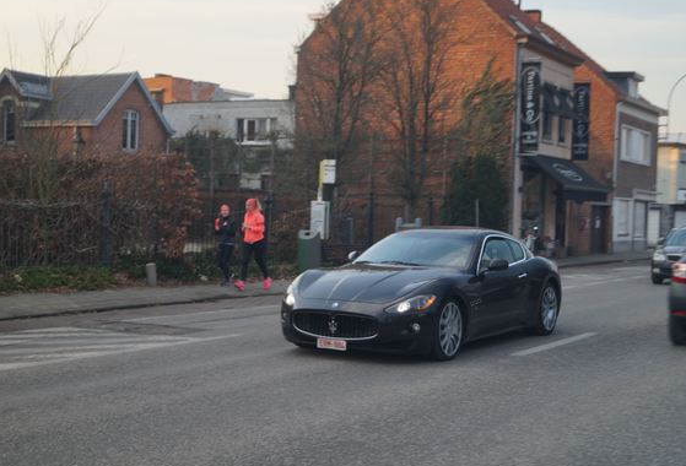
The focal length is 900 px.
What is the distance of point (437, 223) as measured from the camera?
109 ft

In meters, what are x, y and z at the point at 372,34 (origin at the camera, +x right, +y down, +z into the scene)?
(0.86, -5.79, 26.34)

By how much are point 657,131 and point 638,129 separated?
11.4ft

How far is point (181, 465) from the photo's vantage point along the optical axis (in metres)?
5.40

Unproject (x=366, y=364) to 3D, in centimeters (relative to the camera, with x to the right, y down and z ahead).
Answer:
(24, 133, 911)

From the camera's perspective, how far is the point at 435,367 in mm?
9040

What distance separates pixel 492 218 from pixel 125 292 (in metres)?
17.6

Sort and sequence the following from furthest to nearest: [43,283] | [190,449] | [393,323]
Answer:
[43,283] > [393,323] > [190,449]

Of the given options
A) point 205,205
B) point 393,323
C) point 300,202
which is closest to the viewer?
point 393,323

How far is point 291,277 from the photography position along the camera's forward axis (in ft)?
71.8

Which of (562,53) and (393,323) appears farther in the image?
(562,53)

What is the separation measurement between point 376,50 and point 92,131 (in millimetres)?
21385

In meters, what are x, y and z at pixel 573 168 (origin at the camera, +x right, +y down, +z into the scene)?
(9.94, -2.77, 38.82)

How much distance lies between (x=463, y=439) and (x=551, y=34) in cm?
4315

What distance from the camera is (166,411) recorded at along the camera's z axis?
270 inches

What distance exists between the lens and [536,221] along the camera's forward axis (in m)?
36.2

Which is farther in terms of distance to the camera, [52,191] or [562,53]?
[562,53]

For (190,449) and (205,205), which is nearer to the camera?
(190,449)

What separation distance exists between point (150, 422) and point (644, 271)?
26.4m

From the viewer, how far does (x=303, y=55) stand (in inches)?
1037

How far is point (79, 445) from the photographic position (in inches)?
229

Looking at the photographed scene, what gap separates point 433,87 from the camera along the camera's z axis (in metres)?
29.3

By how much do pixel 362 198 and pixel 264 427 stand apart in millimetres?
23458
